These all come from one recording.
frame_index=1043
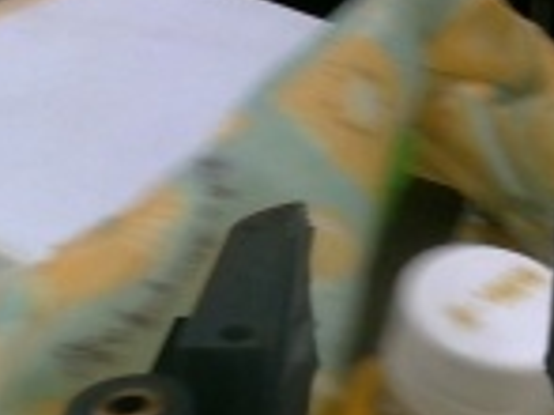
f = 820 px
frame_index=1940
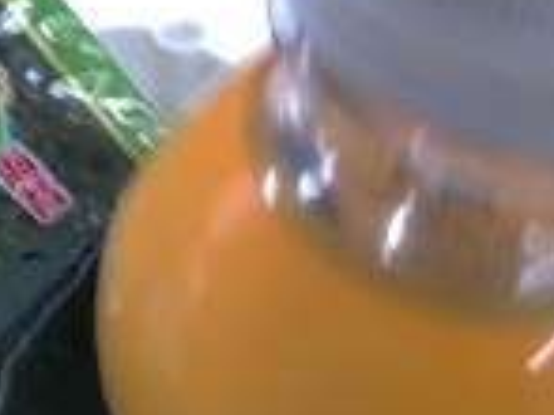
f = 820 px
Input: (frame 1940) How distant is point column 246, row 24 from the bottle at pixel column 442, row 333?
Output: 26.8cm.
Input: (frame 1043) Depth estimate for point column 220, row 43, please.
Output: 57.9cm.
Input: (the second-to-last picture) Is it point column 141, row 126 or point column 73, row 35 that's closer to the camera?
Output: Point column 141, row 126.
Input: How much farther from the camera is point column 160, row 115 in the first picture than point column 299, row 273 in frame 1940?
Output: 43.1cm.
